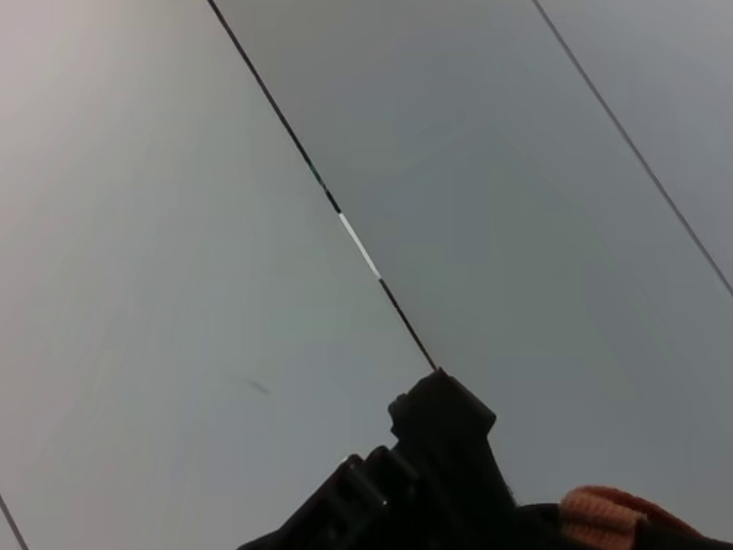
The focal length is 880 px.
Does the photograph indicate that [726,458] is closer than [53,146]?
Yes

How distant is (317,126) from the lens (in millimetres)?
861

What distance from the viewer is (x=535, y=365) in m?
0.713

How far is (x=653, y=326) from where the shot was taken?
0.578m

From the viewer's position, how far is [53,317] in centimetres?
80.7

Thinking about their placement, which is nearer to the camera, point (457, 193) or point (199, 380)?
point (457, 193)

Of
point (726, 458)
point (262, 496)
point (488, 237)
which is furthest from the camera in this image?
point (262, 496)

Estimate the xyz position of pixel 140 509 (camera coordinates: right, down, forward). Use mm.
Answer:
(-194, 203, 775)

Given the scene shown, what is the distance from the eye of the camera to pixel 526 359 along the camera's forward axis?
2.372 ft

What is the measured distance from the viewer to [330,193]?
35.34 inches

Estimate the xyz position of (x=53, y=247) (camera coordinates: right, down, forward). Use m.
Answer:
(-0.284, -0.025, 0.825)

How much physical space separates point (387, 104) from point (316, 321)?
0.233 meters

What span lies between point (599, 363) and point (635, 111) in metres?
0.203

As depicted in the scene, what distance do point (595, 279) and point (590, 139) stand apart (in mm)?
103

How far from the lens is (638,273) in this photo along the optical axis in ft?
1.867

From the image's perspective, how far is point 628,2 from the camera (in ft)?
1.607

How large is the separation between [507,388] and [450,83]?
0.272 metres

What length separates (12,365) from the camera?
788mm

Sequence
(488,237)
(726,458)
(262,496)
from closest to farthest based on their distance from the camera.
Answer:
(726,458)
(488,237)
(262,496)

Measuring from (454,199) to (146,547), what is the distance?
39.6 cm

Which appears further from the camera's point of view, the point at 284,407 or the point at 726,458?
the point at 284,407

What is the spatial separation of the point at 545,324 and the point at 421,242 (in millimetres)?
156

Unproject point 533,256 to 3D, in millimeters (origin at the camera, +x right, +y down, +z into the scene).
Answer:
(125, -14, 656)
